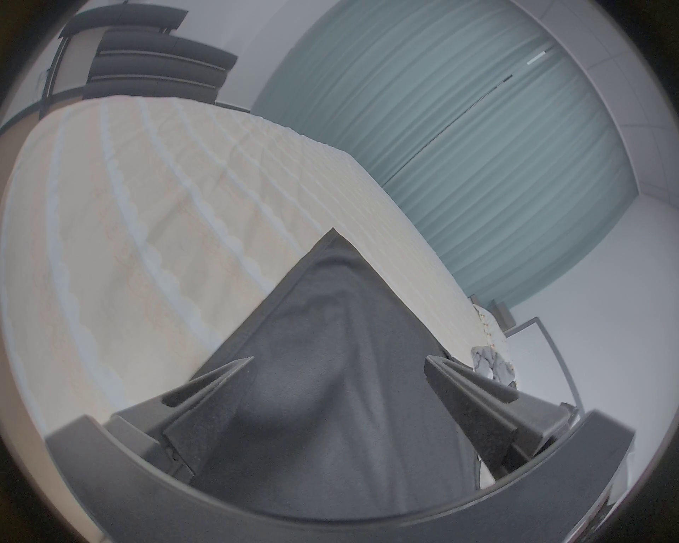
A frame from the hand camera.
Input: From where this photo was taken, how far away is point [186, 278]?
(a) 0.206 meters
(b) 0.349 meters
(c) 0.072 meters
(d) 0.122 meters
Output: d
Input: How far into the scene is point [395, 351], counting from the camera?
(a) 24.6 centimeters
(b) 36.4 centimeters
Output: a
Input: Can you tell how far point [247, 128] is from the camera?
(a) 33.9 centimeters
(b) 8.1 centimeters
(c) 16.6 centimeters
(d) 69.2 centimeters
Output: a
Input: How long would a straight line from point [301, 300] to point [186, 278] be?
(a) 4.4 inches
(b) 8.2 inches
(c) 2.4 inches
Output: a
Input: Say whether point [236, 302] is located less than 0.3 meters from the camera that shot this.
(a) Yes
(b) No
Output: a
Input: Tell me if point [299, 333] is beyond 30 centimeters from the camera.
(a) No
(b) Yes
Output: a
